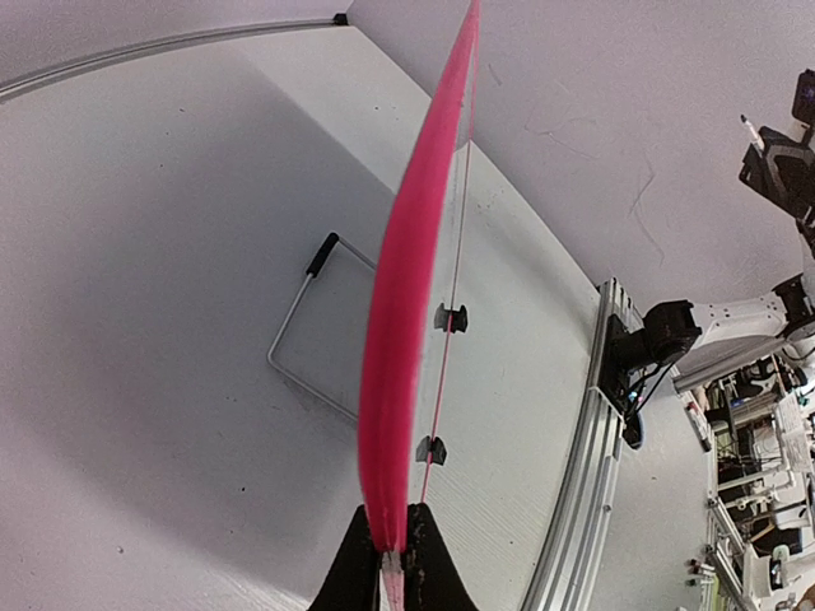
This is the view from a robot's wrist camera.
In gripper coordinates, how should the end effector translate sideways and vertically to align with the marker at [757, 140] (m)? The gripper should go 0.300 m to the right and 0.094 m up.
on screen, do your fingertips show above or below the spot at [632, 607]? In the picture, the fingertips are above the spot at [632, 607].
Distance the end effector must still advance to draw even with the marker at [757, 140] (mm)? Estimated 228 mm.
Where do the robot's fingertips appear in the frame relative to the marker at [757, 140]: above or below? In the frame, the robot's fingertips are below the marker at [757, 140].
